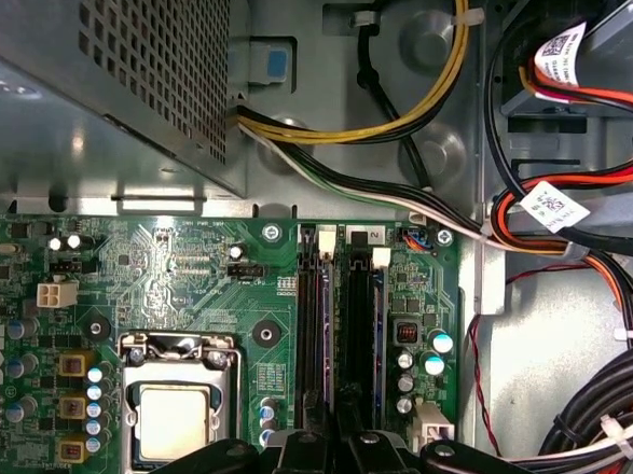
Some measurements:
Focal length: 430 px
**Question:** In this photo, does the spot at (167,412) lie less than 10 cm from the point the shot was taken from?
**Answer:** No

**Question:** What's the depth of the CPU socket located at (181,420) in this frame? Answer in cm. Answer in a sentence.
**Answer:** The CPU socket located at (181,420) appears at a camera distance of 17.5 cm.

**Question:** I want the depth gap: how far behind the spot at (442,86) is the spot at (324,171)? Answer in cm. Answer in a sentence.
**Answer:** How much farther the spot at (324,171) is than the spot at (442,86) from the camera: 3.3 cm.

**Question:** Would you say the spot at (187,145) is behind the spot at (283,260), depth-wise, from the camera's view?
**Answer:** No

